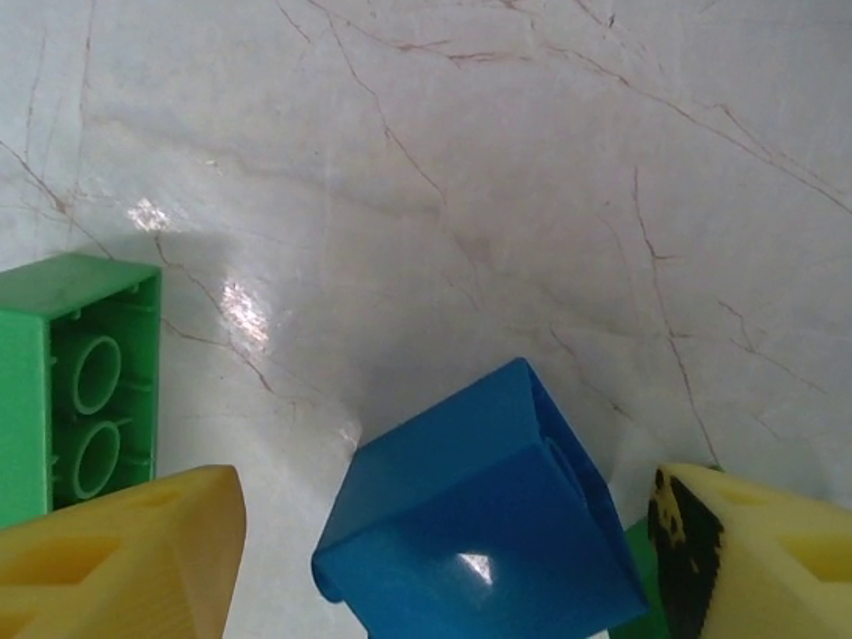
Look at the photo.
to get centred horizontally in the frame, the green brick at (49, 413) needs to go right.
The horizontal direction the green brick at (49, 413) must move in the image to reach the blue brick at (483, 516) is right.
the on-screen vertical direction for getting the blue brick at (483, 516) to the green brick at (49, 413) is up
